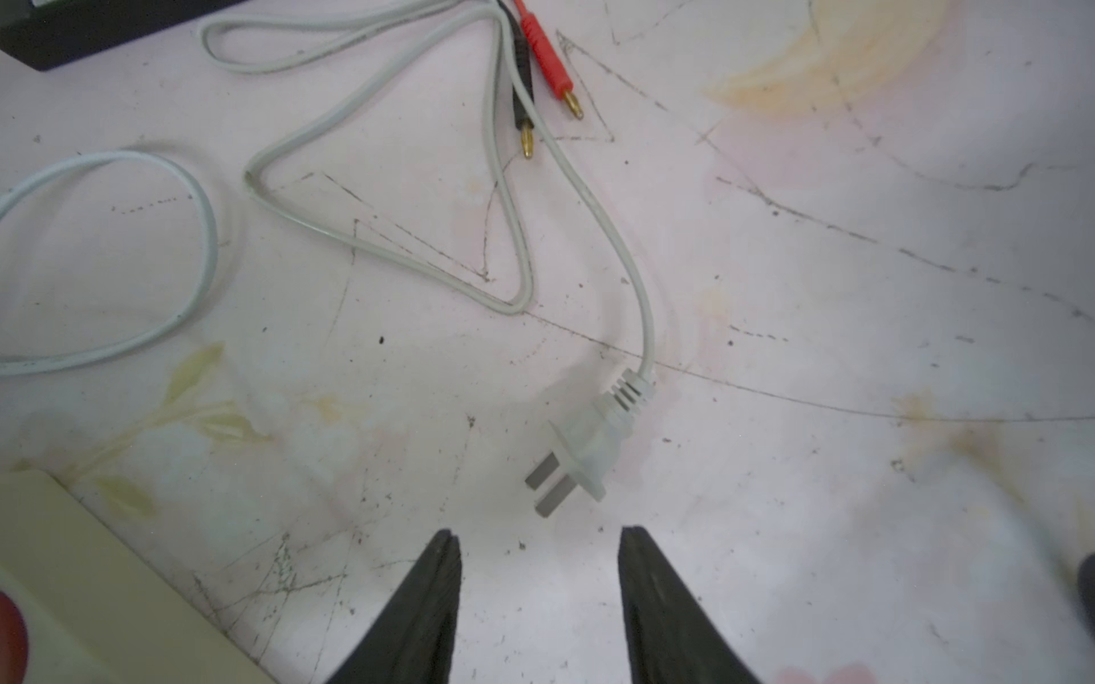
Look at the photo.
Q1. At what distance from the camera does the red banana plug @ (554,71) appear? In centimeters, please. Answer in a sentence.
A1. I'd say 14.9cm.

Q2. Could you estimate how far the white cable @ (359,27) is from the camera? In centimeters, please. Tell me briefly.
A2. Approximately 15.9cm.

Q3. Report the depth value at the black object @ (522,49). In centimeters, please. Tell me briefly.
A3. Depth: 15.2cm.

